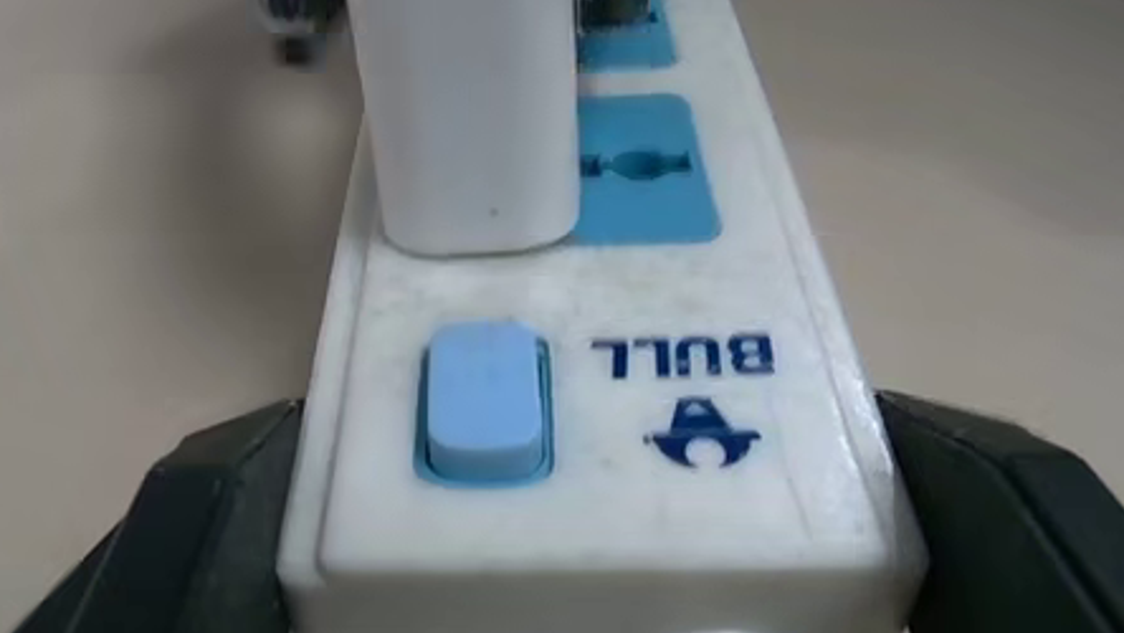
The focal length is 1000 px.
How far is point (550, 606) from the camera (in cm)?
8.7
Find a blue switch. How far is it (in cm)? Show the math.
Location: (482, 403)
Edges: (421, 402), (548, 402)
Apparent size = 548 - 421 = 127 px
Actual size ≈ 1.2 cm
Distance from the camera = focal length · actual size / apparent size = 1000 · 1.2 / 127 = 9.4 cm
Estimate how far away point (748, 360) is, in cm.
9.9
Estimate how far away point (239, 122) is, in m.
0.190
